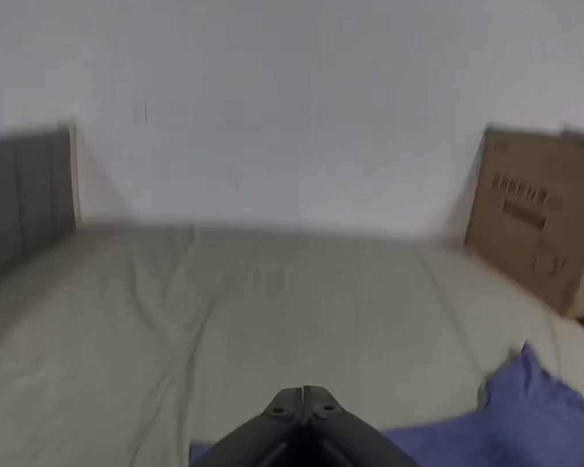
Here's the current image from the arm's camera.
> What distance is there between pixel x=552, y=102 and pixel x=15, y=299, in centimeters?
193.6 centimeters
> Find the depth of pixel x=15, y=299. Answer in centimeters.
54.1 centimeters
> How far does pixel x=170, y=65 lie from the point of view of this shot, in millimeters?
955 millimeters
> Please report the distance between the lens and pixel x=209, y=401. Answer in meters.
0.389 meters
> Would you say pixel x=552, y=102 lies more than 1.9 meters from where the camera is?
no
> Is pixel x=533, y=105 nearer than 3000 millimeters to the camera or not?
yes
